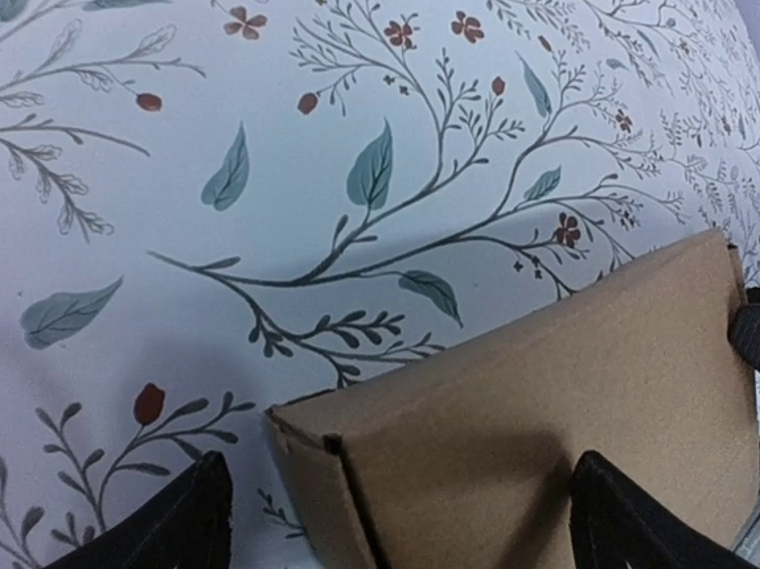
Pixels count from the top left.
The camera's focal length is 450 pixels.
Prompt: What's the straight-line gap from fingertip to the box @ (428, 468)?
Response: Estimated at 1.9 cm.

